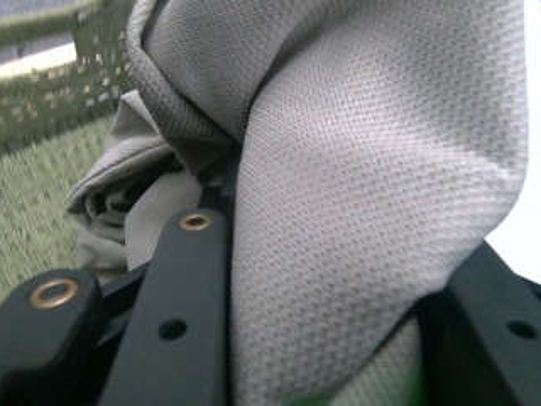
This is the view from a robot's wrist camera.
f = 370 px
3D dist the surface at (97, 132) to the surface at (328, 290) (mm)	322
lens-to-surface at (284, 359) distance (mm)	60
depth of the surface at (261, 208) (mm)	72
